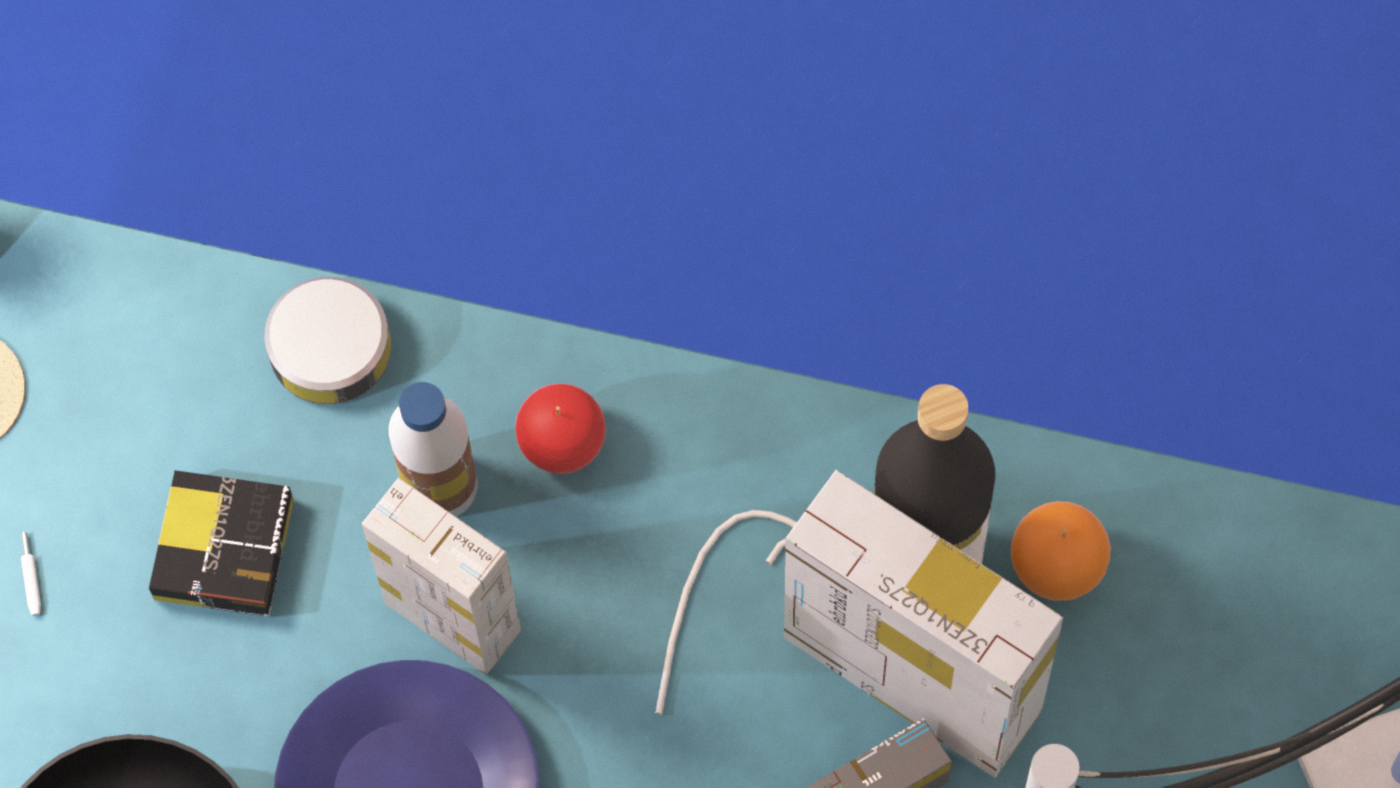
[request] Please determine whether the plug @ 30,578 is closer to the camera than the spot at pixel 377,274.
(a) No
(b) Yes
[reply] (b)
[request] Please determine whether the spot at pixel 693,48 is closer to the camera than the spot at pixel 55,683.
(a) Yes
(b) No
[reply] (b)
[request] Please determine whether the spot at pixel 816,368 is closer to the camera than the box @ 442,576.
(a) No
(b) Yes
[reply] (a)
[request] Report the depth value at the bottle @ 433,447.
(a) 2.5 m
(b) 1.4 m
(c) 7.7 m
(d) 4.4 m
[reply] (a)
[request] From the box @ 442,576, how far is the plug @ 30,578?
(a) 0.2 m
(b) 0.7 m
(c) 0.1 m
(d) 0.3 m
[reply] (d)
